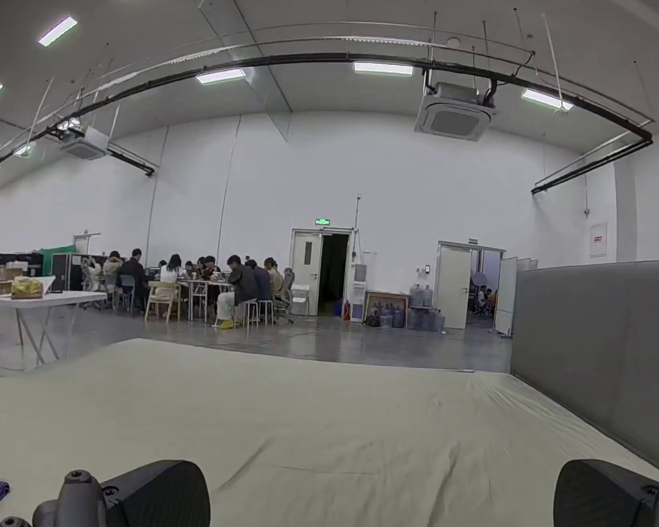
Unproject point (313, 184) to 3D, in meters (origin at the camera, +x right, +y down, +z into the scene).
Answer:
(-0.435, -1.994, 7.753)

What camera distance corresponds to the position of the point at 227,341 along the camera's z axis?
4.020 m

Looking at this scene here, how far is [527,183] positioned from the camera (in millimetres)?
7003

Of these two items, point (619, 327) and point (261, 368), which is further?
point (261, 368)

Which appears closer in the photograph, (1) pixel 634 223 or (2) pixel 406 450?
(2) pixel 406 450

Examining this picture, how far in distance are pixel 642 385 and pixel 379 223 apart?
281.71 inches

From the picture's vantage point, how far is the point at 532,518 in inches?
11.81

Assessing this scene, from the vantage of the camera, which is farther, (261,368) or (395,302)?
(395,302)

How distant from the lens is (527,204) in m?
6.967

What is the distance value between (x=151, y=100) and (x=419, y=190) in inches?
295.19

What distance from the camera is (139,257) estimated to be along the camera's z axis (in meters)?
5.573

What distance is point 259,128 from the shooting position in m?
8.048

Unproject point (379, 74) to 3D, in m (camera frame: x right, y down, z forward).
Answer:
(0.911, -4.230, 6.081)

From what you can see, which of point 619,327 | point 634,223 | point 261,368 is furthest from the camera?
point 634,223

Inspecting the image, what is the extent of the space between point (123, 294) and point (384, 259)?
19.209ft

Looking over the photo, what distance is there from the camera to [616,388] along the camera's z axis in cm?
53.2

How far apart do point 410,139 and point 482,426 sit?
26.038 ft

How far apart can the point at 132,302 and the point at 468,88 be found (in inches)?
259.99

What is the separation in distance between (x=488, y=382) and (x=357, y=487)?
88.9cm

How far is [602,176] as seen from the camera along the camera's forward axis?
5.859 metres

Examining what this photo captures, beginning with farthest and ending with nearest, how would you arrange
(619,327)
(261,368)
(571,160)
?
(571,160)
(261,368)
(619,327)

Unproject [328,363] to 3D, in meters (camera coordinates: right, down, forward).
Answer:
(-0.012, 0.437, 1.308)

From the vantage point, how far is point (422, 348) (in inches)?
185.02
